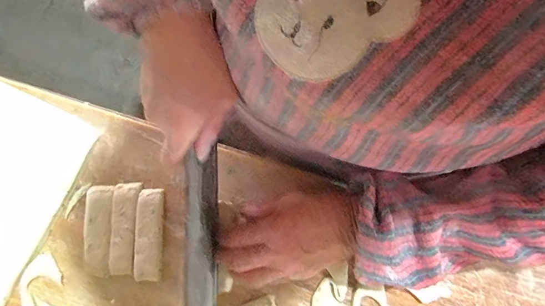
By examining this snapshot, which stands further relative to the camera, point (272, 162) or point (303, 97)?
point (272, 162)

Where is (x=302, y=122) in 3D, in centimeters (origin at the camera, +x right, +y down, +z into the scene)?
(2.0, -2.1, 23.2)

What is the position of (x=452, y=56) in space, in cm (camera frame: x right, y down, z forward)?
(7.4, -4.0, 14.1)

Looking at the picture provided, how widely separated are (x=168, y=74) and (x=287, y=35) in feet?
0.346

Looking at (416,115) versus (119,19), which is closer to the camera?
(416,115)

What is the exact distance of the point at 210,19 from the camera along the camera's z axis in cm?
23.9

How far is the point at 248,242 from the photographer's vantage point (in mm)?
300

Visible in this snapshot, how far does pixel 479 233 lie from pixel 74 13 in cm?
162.1

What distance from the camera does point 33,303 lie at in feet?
1.116

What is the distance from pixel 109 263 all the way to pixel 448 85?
0.338 meters

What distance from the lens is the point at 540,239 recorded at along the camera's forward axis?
24.7 cm

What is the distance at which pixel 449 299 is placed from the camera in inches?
13.72

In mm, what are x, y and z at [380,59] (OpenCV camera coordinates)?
(49, -43, 156)

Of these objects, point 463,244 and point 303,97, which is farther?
point 463,244

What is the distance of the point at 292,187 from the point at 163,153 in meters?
0.141

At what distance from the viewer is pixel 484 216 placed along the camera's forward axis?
0.247 m

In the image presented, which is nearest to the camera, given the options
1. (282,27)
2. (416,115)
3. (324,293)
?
(416,115)

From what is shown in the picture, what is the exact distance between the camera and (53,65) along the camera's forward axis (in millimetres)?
1335

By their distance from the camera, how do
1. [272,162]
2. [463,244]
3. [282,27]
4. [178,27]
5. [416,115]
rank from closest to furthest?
1. [416,115]
2. [282,27]
3. [178,27]
4. [463,244]
5. [272,162]

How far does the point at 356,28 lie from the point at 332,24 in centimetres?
1.1

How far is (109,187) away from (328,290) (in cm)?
25.3

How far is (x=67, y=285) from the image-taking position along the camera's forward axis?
34.3 cm

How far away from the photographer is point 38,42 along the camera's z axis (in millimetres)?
1340
